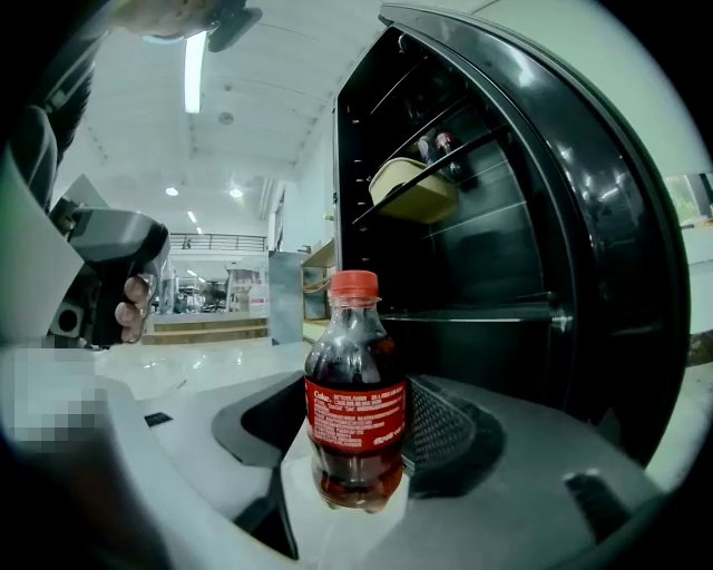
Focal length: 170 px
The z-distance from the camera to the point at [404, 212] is 0.31 m.
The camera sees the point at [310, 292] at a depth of 1.24 m.
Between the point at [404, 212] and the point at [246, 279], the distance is 2.83 m.
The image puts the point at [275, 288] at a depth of 1.36 m.
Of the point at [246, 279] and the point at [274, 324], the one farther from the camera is the point at [246, 279].
